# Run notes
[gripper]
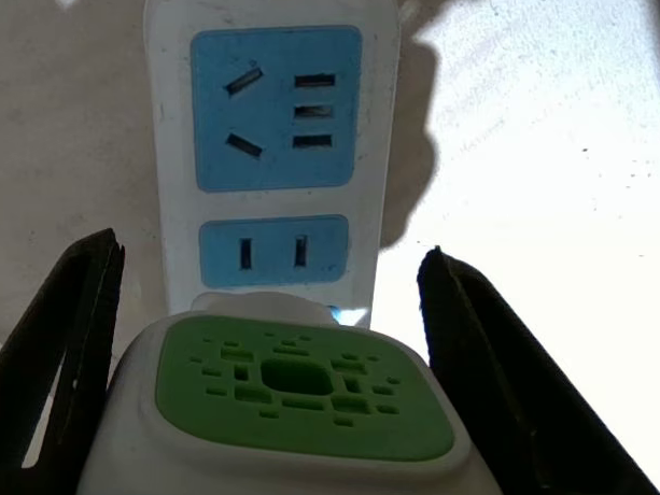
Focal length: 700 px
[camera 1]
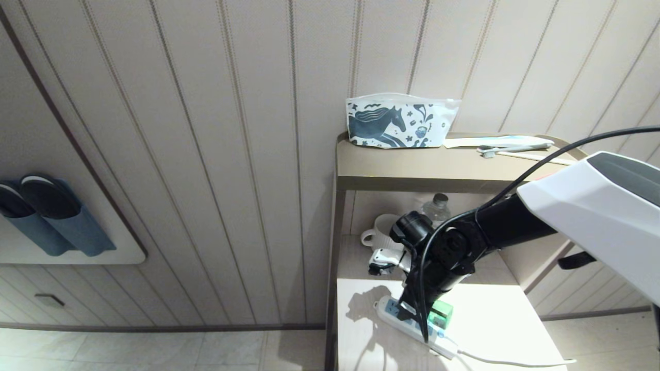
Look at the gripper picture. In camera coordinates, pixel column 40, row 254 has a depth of 7.9in.
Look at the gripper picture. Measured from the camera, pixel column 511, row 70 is 7.7in away.
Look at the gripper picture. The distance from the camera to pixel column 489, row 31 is 7.5in.
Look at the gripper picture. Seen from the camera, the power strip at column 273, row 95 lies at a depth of 6.1in.
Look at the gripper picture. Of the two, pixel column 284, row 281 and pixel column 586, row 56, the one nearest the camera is pixel column 284, row 281.
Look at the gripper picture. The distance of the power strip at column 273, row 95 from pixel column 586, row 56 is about 3.6in.
